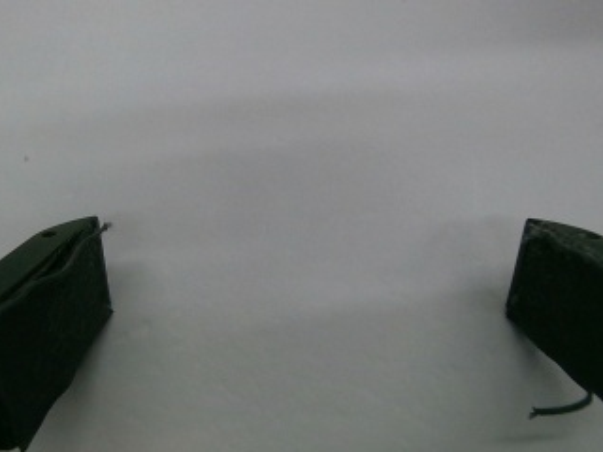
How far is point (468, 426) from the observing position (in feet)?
0.282

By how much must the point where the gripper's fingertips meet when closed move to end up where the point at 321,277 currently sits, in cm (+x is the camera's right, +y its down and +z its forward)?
(0.5, 0.5, -1.3)

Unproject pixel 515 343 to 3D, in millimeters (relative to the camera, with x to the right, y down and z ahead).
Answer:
(43, 24, 87)

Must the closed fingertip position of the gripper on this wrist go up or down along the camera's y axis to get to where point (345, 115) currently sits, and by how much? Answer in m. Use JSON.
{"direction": "up", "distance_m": 0.040}

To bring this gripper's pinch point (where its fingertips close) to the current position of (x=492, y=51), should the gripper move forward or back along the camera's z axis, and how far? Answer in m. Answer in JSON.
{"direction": "forward", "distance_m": 0.021}

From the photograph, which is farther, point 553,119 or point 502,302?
point 553,119

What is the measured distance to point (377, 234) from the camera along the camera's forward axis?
10.6 centimetres

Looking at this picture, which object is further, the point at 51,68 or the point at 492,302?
the point at 51,68

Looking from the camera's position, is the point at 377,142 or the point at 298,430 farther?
the point at 377,142

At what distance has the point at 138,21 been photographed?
0.132m

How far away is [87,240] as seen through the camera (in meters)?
0.073

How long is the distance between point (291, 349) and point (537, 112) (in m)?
0.100

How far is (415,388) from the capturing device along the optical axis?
0.089 m

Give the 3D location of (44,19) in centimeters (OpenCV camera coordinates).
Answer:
(-8.7, -7.0, 13.0)

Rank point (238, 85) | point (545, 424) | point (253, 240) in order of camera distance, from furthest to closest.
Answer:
point (238, 85) > point (253, 240) > point (545, 424)

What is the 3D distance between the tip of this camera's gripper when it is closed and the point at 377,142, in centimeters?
3.8

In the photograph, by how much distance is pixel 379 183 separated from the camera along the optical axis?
112mm

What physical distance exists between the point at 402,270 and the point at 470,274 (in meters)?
0.016

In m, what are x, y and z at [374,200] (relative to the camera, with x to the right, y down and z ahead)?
(0.019, -0.007, 0.110)

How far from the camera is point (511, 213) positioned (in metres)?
0.111

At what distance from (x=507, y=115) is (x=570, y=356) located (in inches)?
3.00

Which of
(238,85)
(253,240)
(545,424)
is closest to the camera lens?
(545,424)

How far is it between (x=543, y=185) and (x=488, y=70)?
0.041 m

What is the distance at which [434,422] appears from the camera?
87 mm

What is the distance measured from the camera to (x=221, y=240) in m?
0.102

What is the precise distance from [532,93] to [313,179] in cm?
7.3

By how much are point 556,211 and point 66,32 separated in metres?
0.157
